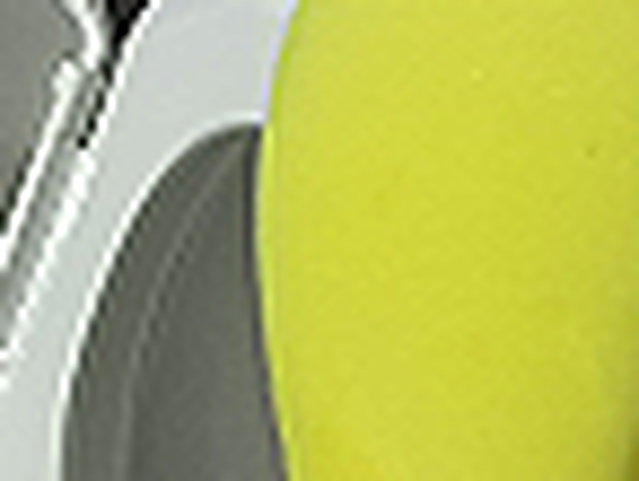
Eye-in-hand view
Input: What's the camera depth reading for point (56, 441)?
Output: 39.8 centimetres
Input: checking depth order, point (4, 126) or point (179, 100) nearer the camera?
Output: point (179, 100)
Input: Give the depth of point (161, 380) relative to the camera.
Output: 44.0 centimetres
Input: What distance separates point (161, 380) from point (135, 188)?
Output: 11.1 centimetres
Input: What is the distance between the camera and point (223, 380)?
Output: 45.0 centimetres
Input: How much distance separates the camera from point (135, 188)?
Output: 40.1 centimetres
